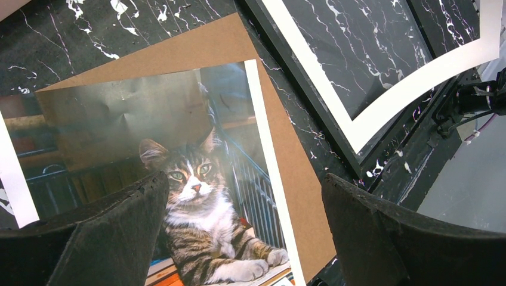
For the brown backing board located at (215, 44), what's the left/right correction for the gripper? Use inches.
I need to move sideways to line up with the brown backing board, and the move is 1.6 in to the left.
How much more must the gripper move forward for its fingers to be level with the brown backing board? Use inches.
The along-axis distance from the fingertips to the brown backing board works out to 9.3 in.
